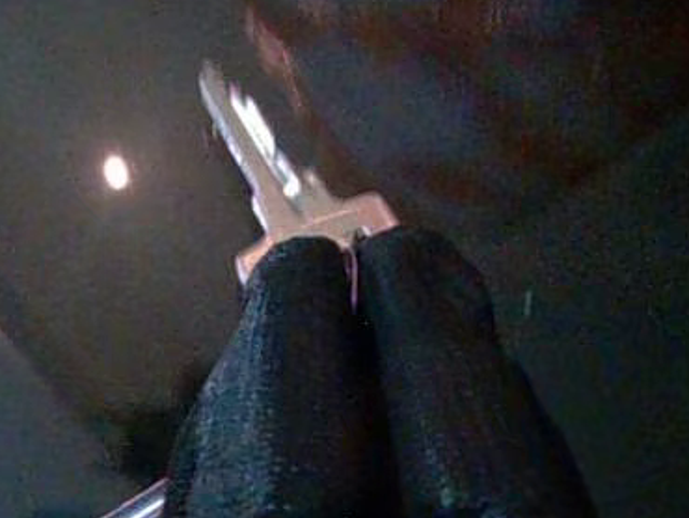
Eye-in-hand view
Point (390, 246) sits 88 millimetres from the camera.
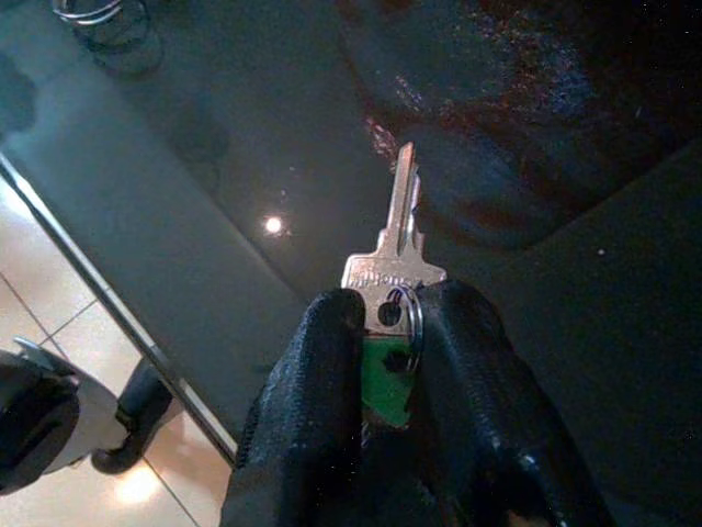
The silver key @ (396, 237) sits 109 millimetres from the camera.
